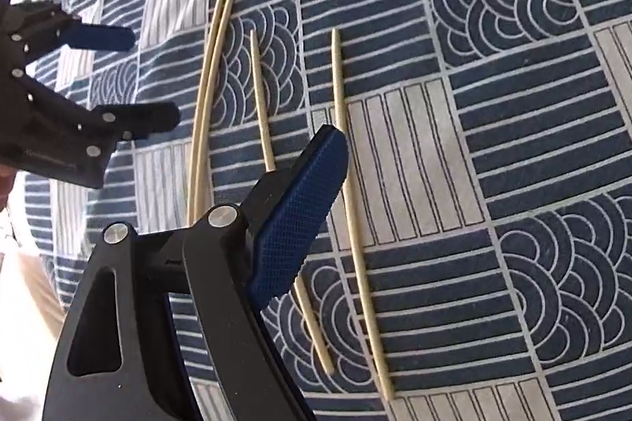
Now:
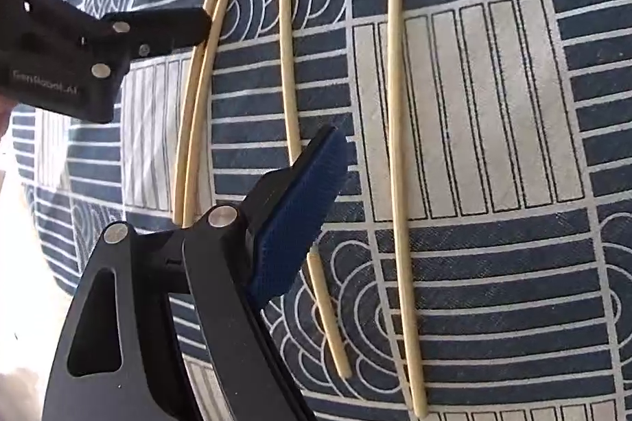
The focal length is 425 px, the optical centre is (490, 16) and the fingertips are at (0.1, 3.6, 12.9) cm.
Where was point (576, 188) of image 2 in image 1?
[477, 215]
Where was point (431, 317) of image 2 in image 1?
[387, 318]
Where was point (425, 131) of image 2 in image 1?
[367, 183]
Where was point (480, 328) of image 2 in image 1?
[422, 323]
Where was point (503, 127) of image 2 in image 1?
[421, 175]
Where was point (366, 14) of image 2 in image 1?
[319, 102]
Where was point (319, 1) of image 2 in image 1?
[285, 94]
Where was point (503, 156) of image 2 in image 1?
[423, 196]
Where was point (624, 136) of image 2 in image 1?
[509, 175]
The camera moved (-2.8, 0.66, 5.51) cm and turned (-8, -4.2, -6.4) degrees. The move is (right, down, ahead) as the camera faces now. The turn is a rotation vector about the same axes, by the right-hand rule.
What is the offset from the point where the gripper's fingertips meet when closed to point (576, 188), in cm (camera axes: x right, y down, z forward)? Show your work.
Same point in image 1: (477, 215)
Lens distortion: too large to triangulate
Depth by eye ≈ 12.4 cm
Right of the camera ≈ 2.7 cm
Down from the camera ≈ 5.4 cm
From the fingertips = (right, down, depth) - fingertips = (2.7, 5.4, 12.4) - (0.1, 3.6, 12.9) = (2.6, 1.8, -0.5) cm
Would closing now pinch that exact spot? maybe
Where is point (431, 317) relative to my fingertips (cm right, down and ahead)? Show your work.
Same point in image 1: (387, 318)
Lens distortion: too large to triangulate
Depth by eye ≈ 11.3 cm
Right of the camera ≈ -2.0 cm
Down from the camera ≈ 10.0 cm
From the fingertips = (right, down, depth) - fingertips = (-2.0, 10.0, 11.3) - (0.1, 3.6, 12.9) = (-2.1, 6.4, -1.6) cm
Would closing now pinch that exact spot? no
